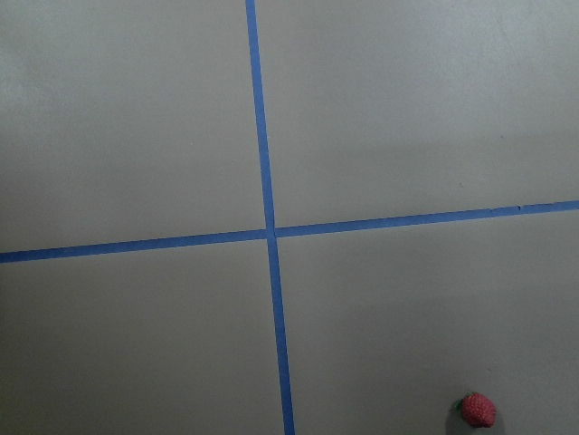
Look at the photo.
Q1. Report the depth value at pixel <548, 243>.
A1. I'd say 17.4 inches.

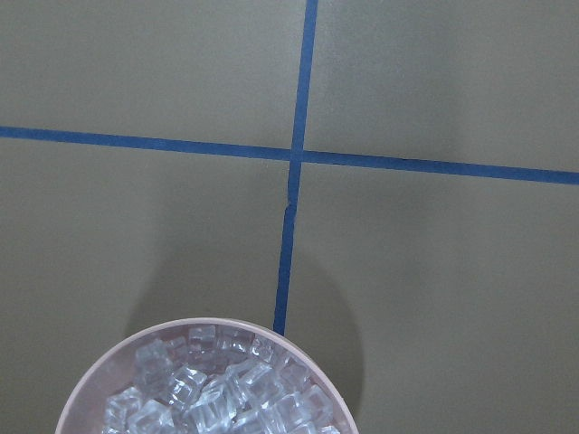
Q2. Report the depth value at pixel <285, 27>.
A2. I'd say 14.4 inches.

